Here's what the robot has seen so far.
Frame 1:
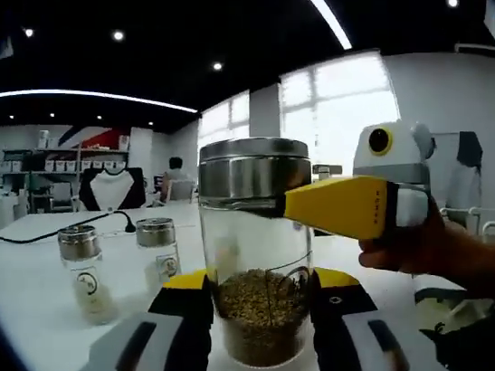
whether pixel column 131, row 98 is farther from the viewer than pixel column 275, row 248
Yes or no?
yes

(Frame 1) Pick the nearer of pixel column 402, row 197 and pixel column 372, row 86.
pixel column 402, row 197

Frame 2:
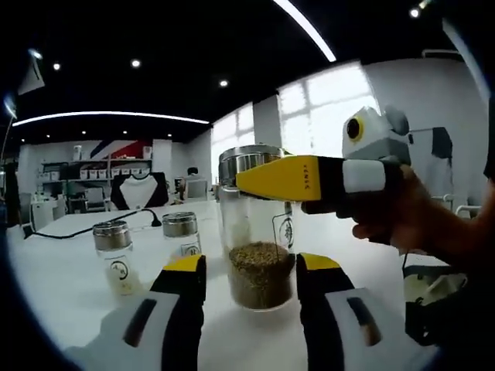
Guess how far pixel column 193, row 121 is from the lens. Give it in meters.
3.68 m

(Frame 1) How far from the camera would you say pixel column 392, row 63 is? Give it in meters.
1.54 m

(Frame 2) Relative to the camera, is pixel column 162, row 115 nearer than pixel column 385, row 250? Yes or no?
no

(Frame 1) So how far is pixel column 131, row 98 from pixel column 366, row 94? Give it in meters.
3.94 m

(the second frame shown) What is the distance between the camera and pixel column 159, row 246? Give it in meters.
0.28 m

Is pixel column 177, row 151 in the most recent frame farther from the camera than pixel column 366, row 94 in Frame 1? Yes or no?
yes

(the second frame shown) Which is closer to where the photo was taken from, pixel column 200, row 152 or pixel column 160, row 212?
pixel column 160, row 212

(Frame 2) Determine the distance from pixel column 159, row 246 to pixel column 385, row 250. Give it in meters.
0.43 m

